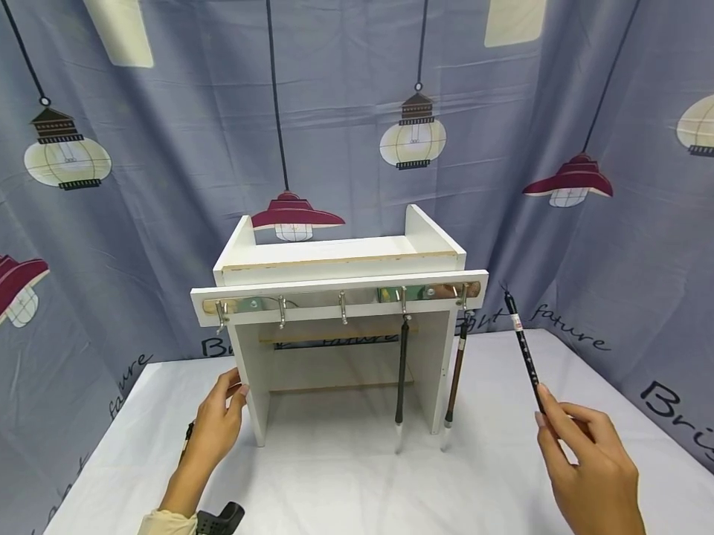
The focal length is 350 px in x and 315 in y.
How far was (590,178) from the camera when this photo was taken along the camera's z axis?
2.468 feet

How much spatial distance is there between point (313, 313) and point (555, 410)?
292 millimetres

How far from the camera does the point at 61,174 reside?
1.780 feet

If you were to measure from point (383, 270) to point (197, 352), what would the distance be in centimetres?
62.4

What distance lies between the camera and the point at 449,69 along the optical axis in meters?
0.605

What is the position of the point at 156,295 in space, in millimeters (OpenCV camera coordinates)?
(-427, 66, 715)

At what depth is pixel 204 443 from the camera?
44.7cm

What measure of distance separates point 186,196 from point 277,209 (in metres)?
0.170

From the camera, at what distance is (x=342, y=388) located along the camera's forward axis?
73.6 cm

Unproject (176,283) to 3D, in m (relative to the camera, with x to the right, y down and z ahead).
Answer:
(-0.383, 0.039, 0.718)

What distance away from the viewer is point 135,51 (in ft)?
1.625

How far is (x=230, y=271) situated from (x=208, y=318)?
0.256ft

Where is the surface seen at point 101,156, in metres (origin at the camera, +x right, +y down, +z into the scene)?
(-0.424, -0.206, 0.550)

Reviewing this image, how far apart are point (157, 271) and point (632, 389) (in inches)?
38.10

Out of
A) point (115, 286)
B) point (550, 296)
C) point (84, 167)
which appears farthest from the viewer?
point (550, 296)

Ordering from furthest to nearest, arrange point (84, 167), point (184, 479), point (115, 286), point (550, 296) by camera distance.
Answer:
point (550, 296)
point (115, 286)
point (84, 167)
point (184, 479)

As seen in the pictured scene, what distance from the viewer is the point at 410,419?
2.309 ft

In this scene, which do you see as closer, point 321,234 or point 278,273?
point 278,273

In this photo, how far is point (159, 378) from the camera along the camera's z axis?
0.778 metres

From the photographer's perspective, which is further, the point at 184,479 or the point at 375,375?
the point at 375,375

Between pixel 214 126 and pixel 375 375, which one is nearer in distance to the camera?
pixel 214 126

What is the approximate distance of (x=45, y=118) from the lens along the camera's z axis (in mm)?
505

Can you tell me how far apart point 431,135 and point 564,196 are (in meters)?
0.334
